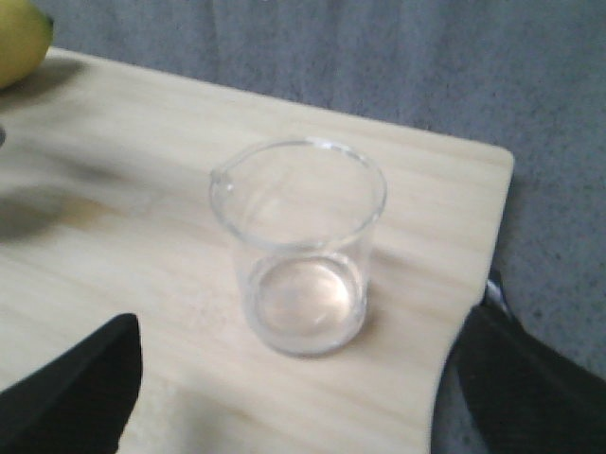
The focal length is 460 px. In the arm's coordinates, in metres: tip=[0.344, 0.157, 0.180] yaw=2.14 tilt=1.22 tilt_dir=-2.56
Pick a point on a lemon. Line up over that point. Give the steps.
Lemon: pixel (26, 30)
Where the gripper would land: (313, 414)
Offset right in the image ≈ -0.155 m
Offset up in the image ≈ 0.203 m
Image right, in the arm's axes = (cos(yaw), sin(yaw)) = (cos(2.14), sin(2.14)) = (-0.539, 0.842)
Image up, in the arm's axes = (-sin(yaw), cos(yaw)) = (-0.842, -0.539)
Move = offset right × image right + offset up × image up = -0.155 × (-0.539, 0.842) + 0.203 × (-0.842, -0.539) = (-0.087, -0.240) m
Goal = tip + move = (0.344, 0.157) + (-0.087, -0.240) = (0.257, -0.083) m
Distance to move = √((-0.087)² + (-0.240)²) = 0.255 m
Lined up before moving (within 0.02 m)? 0.255 ≥ 0.02, so no
